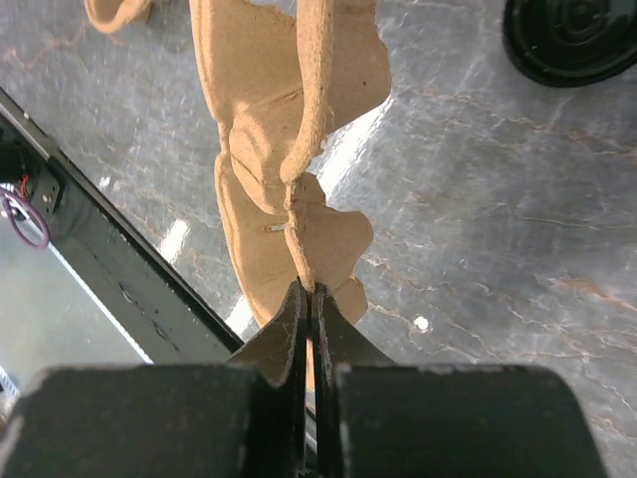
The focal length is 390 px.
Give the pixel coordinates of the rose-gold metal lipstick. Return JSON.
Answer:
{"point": null}
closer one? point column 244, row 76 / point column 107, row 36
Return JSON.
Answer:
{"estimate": "point column 244, row 76"}
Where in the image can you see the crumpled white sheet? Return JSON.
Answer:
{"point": null}
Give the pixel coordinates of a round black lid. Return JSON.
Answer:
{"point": [569, 38]}
